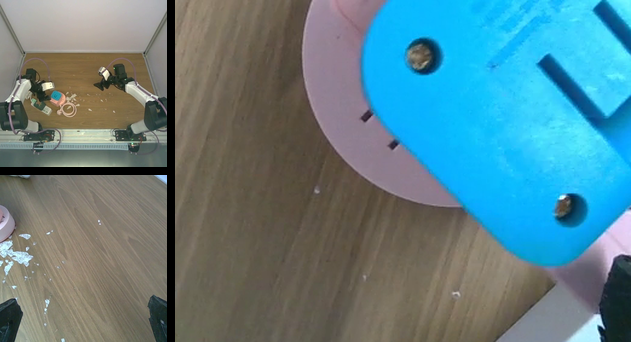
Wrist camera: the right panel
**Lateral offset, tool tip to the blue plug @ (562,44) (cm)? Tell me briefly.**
Best guess: 2.9 centimeters right.

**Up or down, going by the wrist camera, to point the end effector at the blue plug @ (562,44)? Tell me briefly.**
Up.

